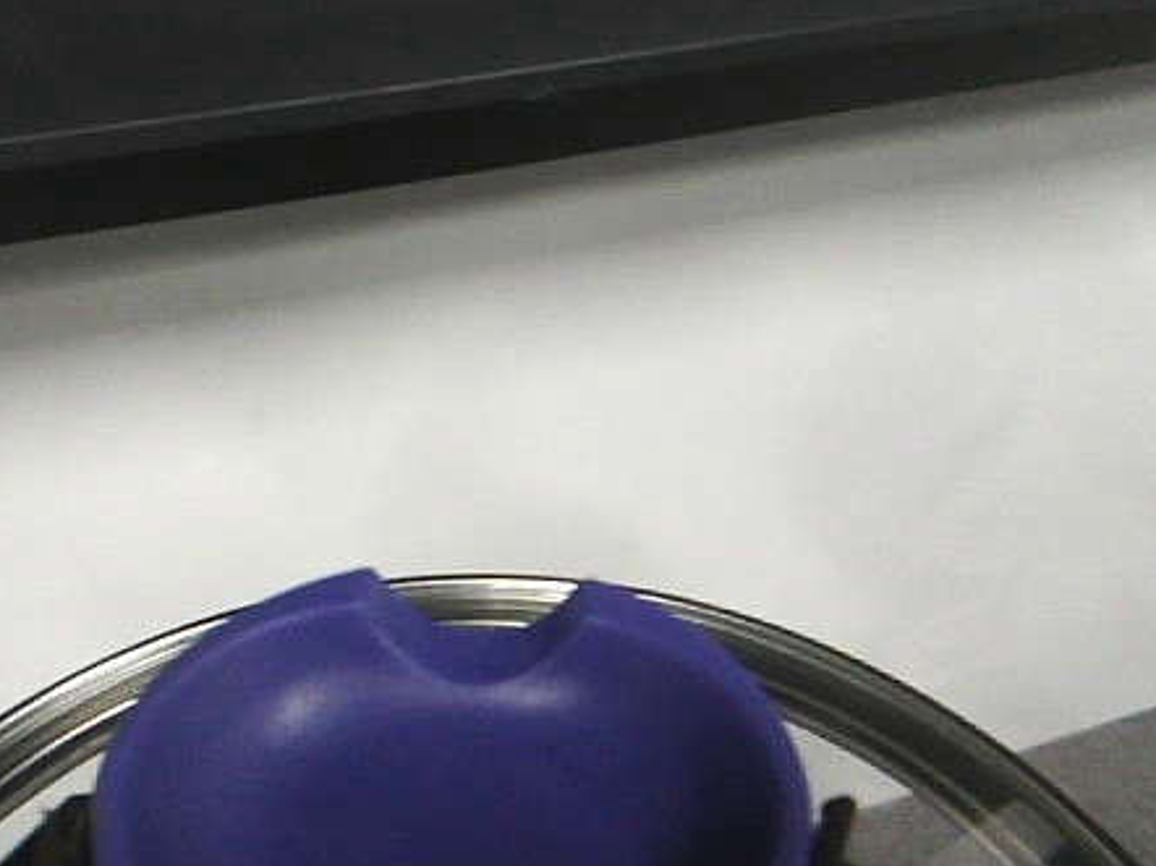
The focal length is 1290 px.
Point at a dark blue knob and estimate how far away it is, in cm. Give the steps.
Pixel: (435, 864)
Opposite edges: (94, 827), (805, 853)
Span in pixels = √((805 − 94)² + (853 − 827)²) = 711 px
True span ≈ 5.3 cm
Distance = focal length × true span / span in pixels = 1290 × 5.3 / 711 = 9.6 cm
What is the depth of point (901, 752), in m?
0.165
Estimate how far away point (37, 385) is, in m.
0.346
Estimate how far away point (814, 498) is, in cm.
46.2
